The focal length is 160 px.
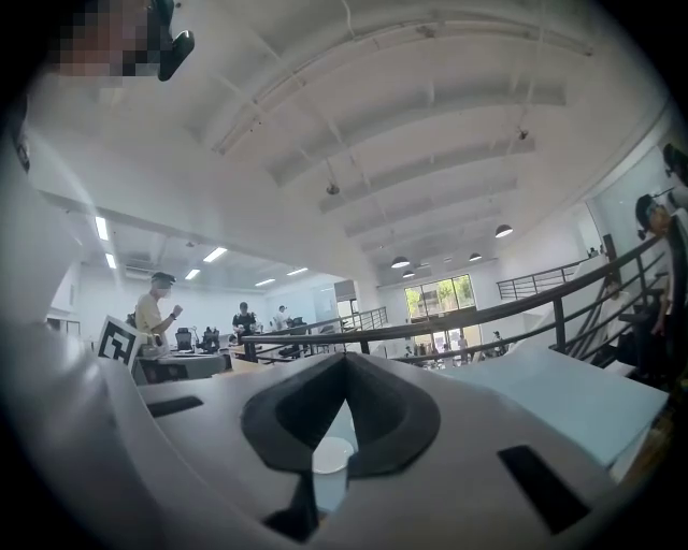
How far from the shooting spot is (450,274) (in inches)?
224.35

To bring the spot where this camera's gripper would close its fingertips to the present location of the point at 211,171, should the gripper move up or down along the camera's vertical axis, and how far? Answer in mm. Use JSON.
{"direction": "up", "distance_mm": 1352}

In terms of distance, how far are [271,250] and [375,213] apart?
3075mm

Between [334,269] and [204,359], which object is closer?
[204,359]

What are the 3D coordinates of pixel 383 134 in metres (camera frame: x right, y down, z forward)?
(0.590, -2.231, 2.105)

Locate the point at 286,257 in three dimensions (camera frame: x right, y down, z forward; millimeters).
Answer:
(-1025, -284, 2682)

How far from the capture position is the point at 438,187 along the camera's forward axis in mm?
3445

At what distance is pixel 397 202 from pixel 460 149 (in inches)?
76.42

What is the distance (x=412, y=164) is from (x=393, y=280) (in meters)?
4.448

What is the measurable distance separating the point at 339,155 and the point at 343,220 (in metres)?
2.116

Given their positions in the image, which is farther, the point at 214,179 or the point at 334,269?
the point at 334,269

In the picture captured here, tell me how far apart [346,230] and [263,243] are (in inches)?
122.82

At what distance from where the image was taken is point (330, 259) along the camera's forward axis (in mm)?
4013

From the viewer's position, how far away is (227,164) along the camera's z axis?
170.7 cm

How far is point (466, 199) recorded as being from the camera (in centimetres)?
365.9

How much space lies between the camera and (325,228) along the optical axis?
3.954 meters

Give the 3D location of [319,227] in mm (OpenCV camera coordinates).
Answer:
(-629, -1107, 3745)

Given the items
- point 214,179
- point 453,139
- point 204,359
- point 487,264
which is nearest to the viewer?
point 204,359

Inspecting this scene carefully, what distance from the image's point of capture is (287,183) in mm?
2545

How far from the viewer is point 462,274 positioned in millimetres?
5565

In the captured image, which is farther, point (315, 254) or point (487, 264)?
point (487, 264)

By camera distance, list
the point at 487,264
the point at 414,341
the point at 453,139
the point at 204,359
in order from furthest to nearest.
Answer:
the point at 414,341, the point at 487,264, the point at 453,139, the point at 204,359

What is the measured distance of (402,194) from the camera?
3.690 m

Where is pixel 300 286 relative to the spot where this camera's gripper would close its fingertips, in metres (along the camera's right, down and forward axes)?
(-1.637, 0.395, 5.585)

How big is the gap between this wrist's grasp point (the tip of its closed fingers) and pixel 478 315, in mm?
1101

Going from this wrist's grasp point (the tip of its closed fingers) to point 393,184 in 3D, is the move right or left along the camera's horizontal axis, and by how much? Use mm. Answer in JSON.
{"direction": "right", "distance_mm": 1006}

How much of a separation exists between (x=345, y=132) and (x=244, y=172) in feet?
5.393
